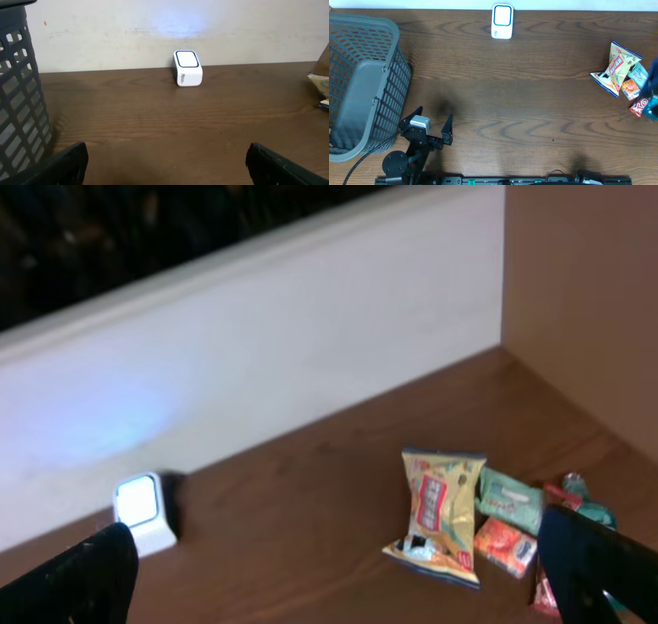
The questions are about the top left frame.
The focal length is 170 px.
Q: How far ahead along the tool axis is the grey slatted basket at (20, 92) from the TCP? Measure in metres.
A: 0.128
